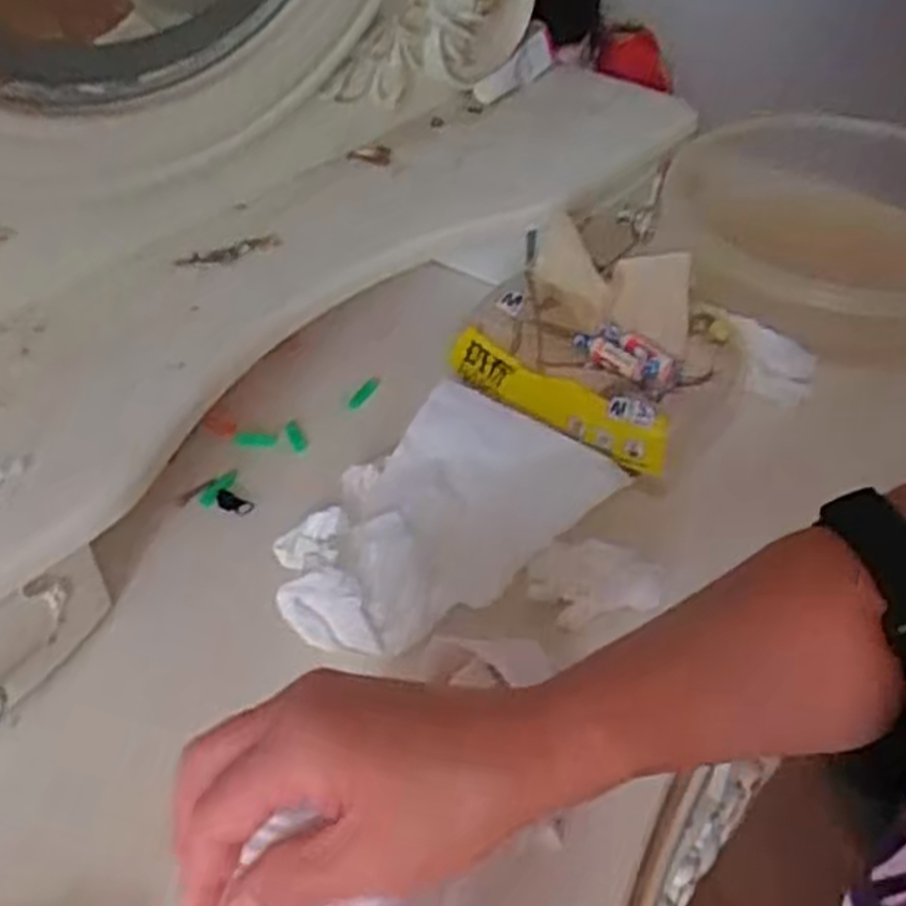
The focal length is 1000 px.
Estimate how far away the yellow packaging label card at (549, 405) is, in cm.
60.0
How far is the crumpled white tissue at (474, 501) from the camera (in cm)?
54.1
